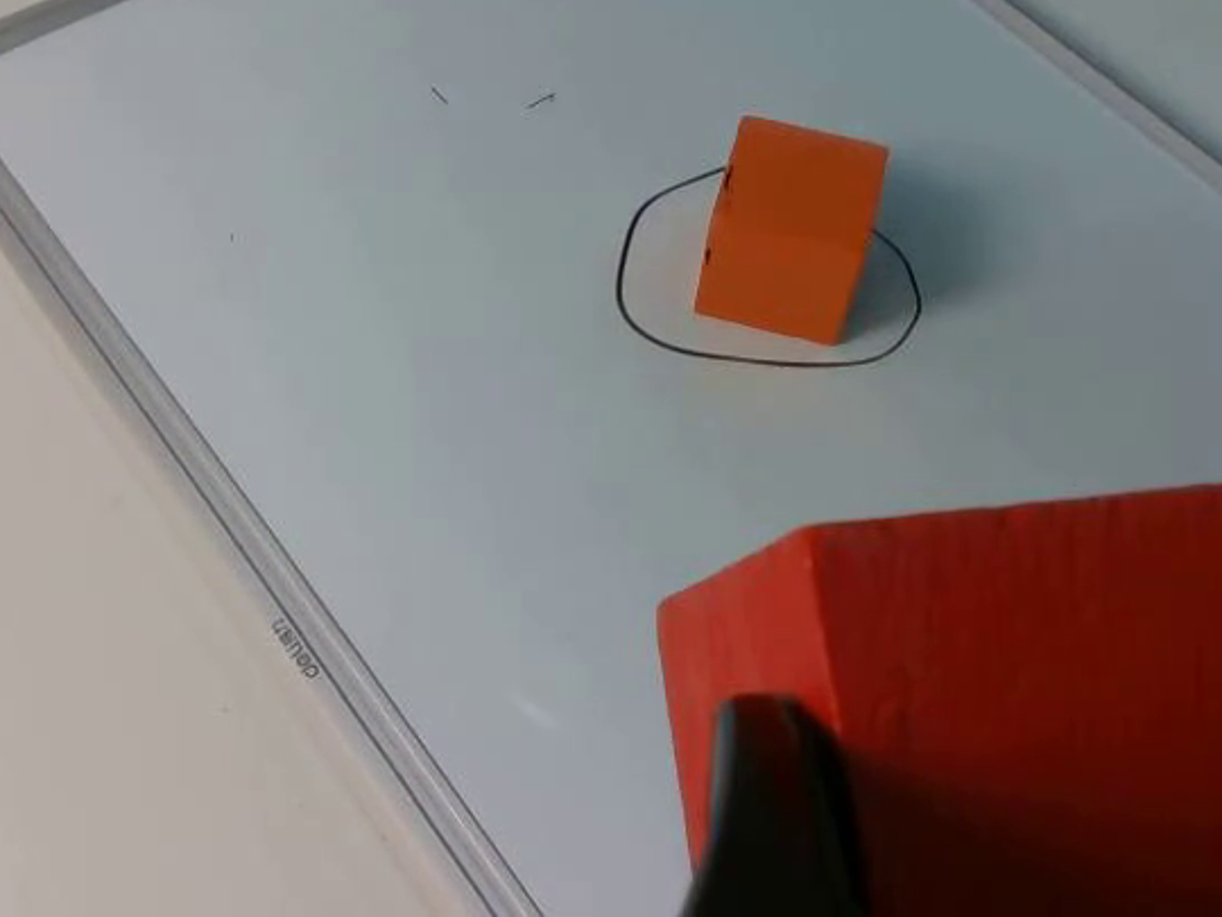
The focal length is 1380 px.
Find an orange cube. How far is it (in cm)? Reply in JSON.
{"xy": [797, 204], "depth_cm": 43.8}
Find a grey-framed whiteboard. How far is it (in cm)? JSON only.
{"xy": [324, 168], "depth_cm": 51.4}
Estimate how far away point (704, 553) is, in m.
0.432
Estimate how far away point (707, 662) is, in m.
0.160
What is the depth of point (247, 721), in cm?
39.9
